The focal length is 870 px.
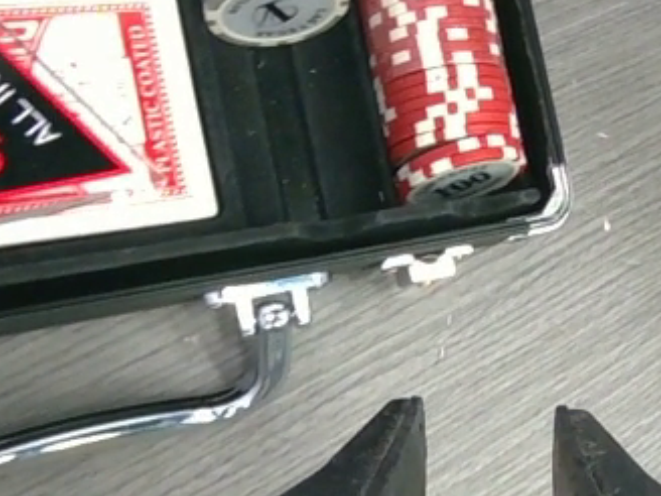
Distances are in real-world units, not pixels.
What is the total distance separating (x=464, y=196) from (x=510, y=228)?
0.068ft

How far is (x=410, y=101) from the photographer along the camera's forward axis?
9.79 inches

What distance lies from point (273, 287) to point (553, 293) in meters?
0.108

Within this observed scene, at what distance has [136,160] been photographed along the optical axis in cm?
23.9

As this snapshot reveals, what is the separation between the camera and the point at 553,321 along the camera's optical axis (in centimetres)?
29.3

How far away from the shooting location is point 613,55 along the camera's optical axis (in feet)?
1.031

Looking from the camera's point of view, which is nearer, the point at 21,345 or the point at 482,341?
the point at 21,345

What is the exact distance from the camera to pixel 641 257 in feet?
1.000

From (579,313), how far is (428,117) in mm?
97

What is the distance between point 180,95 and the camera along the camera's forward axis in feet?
0.818

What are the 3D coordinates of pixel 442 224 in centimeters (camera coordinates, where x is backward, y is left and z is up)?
(-25.0, -3.3, 0.7)

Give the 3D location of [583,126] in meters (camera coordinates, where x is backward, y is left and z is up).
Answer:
(-0.307, -0.091, 0.044)

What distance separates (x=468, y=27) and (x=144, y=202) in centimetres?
10.0

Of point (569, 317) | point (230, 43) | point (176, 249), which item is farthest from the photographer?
point (569, 317)

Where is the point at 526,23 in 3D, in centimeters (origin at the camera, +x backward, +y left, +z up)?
(-26.7, -6.1, 6.9)

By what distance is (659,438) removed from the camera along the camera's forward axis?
296 mm

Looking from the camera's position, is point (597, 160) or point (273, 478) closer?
point (273, 478)

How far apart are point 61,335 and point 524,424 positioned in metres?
0.145

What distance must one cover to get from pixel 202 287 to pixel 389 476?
136mm

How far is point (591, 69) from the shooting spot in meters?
0.310

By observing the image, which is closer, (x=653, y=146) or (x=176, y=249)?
(x=176, y=249)

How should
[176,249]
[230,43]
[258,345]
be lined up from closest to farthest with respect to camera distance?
1. [176,249]
2. [258,345]
3. [230,43]

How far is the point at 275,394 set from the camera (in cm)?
26.9
